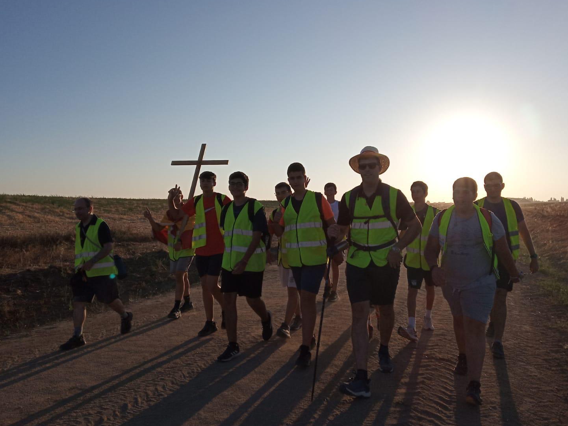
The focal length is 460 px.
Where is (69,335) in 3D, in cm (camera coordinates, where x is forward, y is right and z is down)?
(675, -314, 179)

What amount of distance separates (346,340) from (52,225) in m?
23.6

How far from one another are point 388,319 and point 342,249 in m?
0.88

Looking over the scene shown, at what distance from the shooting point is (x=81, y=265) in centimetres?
615

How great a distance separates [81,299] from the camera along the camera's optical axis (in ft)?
19.9

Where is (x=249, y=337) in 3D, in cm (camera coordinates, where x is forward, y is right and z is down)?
(624, -46, 170)

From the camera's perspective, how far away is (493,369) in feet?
16.0

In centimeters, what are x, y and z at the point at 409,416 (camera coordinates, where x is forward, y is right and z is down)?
(374, 103, 167)

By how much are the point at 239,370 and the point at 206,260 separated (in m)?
1.85

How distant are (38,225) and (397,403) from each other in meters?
25.3

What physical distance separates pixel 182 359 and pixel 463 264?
3292mm

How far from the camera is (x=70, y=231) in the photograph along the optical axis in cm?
1711

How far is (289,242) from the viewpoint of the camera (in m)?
5.36

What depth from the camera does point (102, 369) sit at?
513cm

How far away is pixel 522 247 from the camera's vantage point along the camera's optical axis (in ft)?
61.2

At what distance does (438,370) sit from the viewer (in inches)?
190

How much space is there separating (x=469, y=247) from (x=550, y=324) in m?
3.68

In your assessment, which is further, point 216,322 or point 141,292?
point 141,292

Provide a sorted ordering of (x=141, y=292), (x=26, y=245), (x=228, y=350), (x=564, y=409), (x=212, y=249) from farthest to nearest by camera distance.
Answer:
(x=26, y=245), (x=141, y=292), (x=212, y=249), (x=228, y=350), (x=564, y=409)

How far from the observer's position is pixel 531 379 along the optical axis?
456 cm

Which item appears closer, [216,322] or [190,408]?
[190,408]

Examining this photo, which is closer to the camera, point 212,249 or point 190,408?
point 190,408

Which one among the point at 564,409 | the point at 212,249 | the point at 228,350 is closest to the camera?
the point at 564,409
